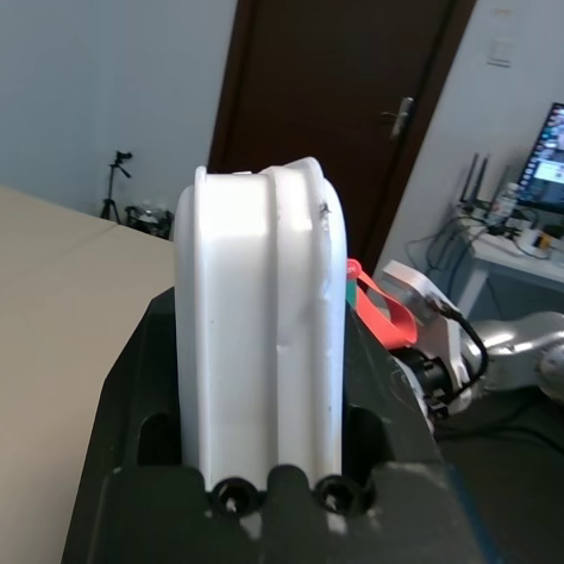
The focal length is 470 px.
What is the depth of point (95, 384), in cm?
51.9
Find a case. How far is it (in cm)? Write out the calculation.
Position in the image: (264, 289)
Edges: (176, 325), (344, 322)
Size in pixels = √((344 - 176)² + (325 - 322)²) = 168 px
True size ≈ 2.7 cm
Depth = focal length × true size / size in pixels = 470 × 2.7 / 168 = 7.6 cm
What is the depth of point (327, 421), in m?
0.07
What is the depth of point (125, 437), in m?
0.07
